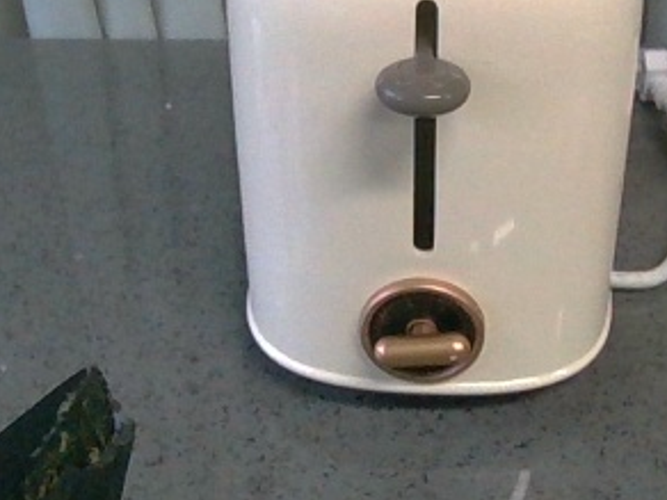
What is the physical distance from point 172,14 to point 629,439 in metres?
0.45

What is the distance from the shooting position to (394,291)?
27.6 centimetres

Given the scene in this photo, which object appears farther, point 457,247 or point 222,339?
point 222,339

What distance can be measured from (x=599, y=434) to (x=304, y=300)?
10.7 centimetres

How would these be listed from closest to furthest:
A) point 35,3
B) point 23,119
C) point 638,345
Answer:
1. point 638,345
2. point 23,119
3. point 35,3

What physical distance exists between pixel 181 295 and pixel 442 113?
18.3 cm

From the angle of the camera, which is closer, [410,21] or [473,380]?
[410,21]

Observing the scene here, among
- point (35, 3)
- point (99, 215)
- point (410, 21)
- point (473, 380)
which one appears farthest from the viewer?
point (35, 3)

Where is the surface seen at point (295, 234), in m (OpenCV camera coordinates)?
(-0.011, -0.005, 0.279)

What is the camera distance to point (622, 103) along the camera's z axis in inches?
10.23

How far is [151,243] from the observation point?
409 millimetres

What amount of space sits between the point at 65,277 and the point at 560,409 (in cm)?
21.0

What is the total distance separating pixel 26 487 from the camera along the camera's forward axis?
8.1cm

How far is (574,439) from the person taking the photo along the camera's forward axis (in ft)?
0.98

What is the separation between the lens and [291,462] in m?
0.30

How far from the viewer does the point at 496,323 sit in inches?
11.13

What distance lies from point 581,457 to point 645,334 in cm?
7.2

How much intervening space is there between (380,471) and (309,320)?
2.06 inches

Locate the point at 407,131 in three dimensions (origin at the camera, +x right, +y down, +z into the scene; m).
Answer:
(0.021, -0.033, 0.251)

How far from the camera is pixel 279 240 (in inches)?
11.17

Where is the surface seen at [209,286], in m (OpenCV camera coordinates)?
(-0.050, 0.014, 0.379)

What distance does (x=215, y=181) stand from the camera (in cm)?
45.4
